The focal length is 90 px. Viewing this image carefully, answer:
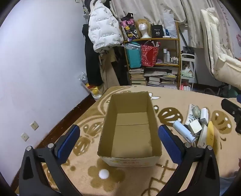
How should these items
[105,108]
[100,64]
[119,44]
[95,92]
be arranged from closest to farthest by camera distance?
[105,108] → [119,44] → [100,64] → [95,92]

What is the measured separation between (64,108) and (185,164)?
1.32m

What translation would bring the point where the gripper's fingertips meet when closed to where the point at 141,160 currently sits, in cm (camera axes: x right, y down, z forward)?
(4.9, 10.3, 3.9)

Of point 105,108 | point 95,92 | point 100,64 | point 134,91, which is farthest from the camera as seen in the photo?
point 95,92

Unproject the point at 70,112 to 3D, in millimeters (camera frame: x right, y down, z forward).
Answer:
(-682, 195, 1172)

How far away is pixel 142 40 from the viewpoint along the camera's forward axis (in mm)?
962

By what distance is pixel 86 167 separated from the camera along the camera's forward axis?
0.24 metres

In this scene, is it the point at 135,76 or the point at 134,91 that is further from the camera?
the point at 135,76

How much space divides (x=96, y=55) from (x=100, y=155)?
3.640 ft

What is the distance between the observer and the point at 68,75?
42.28 inches

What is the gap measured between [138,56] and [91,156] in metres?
1.09

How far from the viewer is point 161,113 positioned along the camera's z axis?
392 mm

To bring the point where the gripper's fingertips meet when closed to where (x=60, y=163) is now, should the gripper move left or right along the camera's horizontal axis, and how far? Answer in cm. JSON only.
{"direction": "left", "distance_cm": 5.0}

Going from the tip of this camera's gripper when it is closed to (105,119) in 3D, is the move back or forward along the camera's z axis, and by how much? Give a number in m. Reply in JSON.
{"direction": "forward", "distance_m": 0.141}

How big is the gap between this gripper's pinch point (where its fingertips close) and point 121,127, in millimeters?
256

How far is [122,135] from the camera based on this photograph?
339 mm

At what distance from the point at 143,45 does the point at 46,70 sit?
1.20 meters

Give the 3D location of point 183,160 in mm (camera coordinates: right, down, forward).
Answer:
(50, 48, 47)

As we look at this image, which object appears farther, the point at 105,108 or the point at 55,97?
the point at 55,97

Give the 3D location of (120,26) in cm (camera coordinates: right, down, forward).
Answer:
(1.8, -86.2, 87.8)

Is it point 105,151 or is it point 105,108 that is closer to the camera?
point 105,151

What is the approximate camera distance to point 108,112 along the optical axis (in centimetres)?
30.7

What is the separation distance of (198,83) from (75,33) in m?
2.07

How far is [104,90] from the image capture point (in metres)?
1.34

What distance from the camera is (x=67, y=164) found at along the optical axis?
0.845 feet

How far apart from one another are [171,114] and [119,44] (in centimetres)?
87.4

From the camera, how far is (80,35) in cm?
108.1
